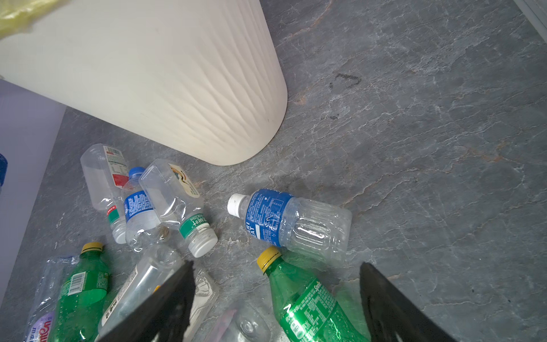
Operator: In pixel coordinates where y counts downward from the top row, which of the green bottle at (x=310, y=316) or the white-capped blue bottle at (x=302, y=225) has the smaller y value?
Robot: the white-capped blue bottle
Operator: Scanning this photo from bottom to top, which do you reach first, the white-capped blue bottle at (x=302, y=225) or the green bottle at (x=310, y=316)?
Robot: the green bottle
